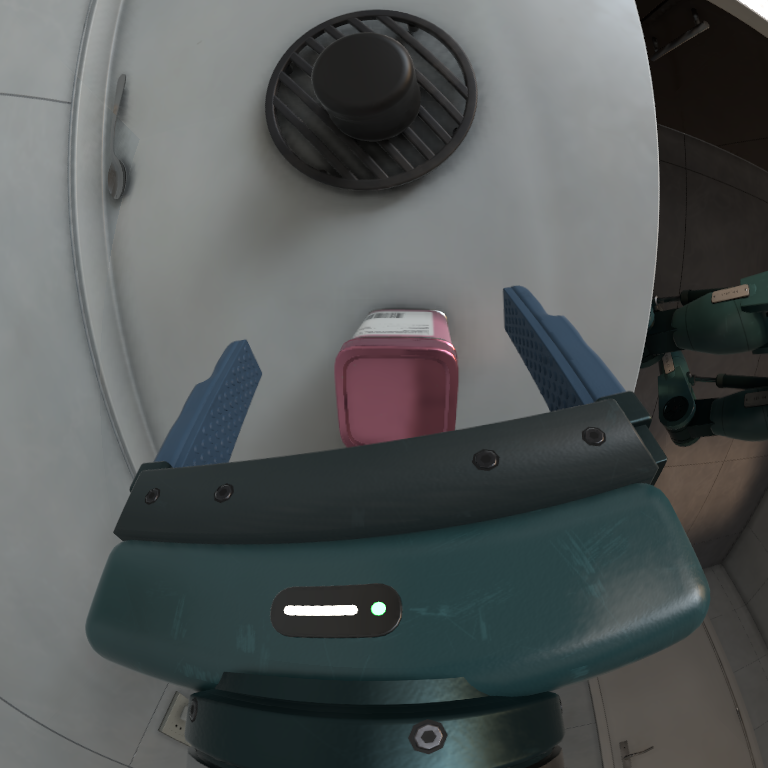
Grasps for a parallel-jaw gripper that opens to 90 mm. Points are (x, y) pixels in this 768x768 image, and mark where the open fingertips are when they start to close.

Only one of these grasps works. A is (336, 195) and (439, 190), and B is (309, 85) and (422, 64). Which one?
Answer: B

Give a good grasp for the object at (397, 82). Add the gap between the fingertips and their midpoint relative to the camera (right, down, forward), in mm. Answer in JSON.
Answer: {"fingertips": [[307, 85], [425, 66]], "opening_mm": 87, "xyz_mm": [-13, -223, 192]}

